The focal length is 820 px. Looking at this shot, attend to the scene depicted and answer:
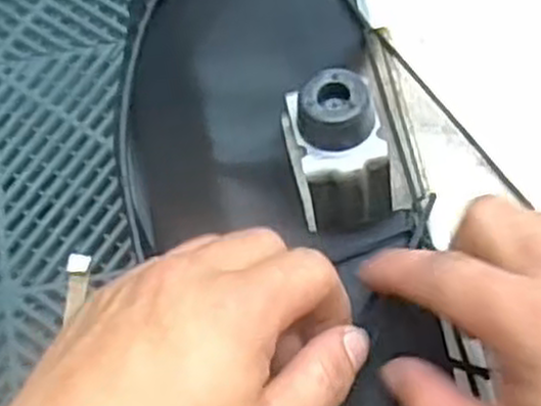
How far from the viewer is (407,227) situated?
1.126ft

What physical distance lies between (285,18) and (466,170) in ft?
0.354

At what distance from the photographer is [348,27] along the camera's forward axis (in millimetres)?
377

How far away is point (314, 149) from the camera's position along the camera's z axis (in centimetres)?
32.5

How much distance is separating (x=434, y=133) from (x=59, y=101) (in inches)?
15.73

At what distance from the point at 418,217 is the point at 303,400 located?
0.378 ft

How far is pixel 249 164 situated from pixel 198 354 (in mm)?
131

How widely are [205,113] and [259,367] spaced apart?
0.155 m

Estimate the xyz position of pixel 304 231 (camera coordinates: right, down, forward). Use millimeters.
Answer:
(15, 12, 349)

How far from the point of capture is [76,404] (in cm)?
24.1

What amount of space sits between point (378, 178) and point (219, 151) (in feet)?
0.246

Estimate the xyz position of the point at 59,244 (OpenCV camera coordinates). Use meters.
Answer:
(-0.159, 0.033, 0.636)

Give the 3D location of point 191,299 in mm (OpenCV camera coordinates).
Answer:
(-24, 30, 252)

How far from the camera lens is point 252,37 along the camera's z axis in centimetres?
38.1

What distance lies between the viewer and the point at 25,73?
69.1 cm

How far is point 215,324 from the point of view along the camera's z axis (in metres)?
0.246

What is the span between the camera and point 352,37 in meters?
0.375

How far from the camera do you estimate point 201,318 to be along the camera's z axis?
247mm
